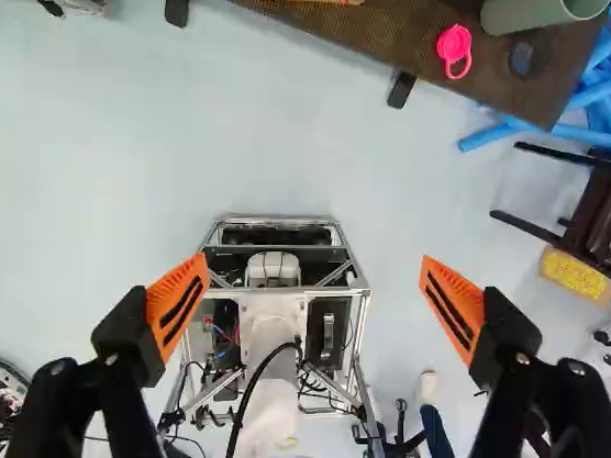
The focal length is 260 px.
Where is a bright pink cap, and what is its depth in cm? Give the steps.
Pixel: (454, 41)
Edges: (437, 51), (469, 51)
Apparent size = 469 - 437 = 32 px
Real size ≈ 5.5 cm
Distance from the camera = focal length · real size / apparent size = 260 · 5.5 / 32 = 44.7 cm
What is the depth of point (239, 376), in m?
0.801
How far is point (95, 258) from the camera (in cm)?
122.4
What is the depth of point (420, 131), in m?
1.156
